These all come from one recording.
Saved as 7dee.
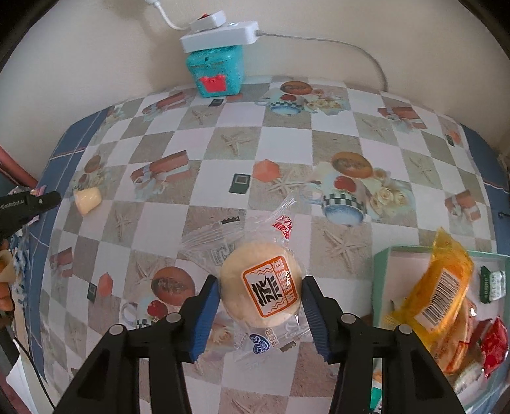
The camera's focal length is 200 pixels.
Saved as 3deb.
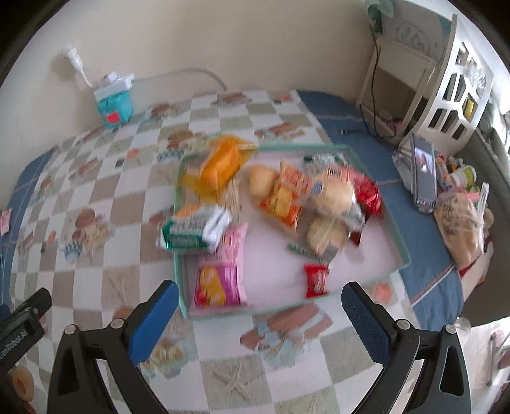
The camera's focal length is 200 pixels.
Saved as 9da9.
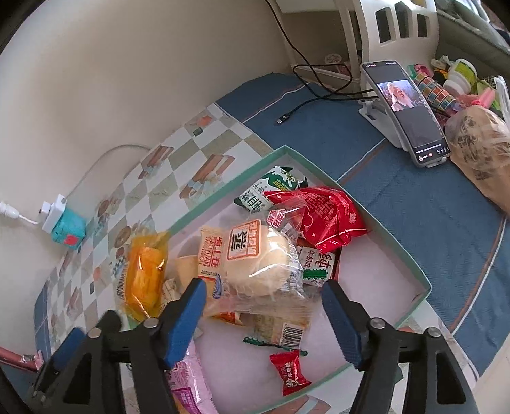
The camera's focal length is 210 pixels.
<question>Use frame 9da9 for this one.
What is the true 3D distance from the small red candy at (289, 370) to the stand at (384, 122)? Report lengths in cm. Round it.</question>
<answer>Approx. 34 cm</answer>
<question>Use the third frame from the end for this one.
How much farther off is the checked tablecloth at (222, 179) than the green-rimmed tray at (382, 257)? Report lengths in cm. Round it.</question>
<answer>Approx. 8 cm</answer>
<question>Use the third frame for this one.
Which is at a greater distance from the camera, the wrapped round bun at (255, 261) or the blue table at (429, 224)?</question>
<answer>The blue table</answer>
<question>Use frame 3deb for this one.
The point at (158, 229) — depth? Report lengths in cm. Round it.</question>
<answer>Approx. 24 cm</answer>
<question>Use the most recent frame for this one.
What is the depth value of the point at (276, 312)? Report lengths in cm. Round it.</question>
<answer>Approx. 16 cm</answer>
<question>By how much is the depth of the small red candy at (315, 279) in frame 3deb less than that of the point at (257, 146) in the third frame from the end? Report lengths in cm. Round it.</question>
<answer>4 cm</answer>
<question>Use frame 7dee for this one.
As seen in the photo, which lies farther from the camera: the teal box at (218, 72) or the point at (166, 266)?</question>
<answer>The teal box at (218, 72)</answer>
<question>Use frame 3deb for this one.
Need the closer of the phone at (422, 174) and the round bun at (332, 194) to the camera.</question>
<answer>The round bun</answer>
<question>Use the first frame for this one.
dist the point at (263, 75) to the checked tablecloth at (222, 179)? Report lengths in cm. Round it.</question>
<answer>Approx. 24 cm</answer>
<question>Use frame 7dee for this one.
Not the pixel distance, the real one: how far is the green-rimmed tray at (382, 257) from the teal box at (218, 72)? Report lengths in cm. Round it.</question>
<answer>Approx. 32 cm</answer>
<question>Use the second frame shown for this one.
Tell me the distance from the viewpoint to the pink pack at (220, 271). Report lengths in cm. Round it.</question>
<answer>Approx. 18 cm</answer>
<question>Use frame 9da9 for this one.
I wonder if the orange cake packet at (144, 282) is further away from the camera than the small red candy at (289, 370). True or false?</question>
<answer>True</answer>
